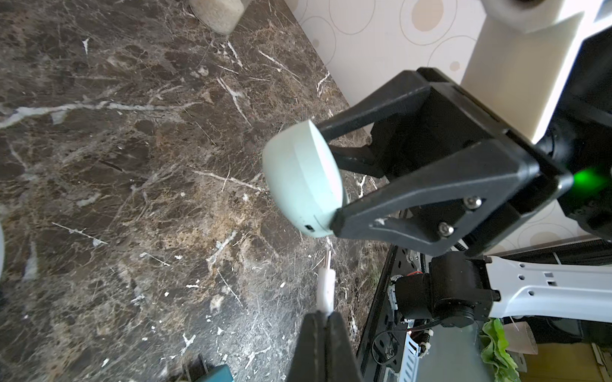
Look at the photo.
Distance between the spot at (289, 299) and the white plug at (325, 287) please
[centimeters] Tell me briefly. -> Close to 21.7 cm.
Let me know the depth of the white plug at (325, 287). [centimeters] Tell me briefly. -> The depth is 9.9 cm.
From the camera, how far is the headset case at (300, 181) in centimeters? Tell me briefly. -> The headset case at (300, 181) sits about 9.9 cm away.
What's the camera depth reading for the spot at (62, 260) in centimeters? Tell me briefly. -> It's about 18.8 cm away.
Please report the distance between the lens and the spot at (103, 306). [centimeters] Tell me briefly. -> 19.4 cm from the camera.
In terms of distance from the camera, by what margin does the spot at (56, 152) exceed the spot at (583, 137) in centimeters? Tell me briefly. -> Estimated 4.2 cm.
